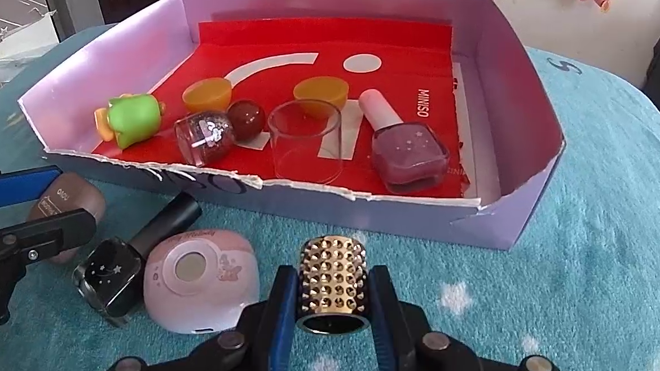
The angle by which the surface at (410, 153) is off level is 8°.
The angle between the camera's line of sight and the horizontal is 46°.
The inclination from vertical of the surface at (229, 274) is 70°.
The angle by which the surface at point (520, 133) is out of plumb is 1°.
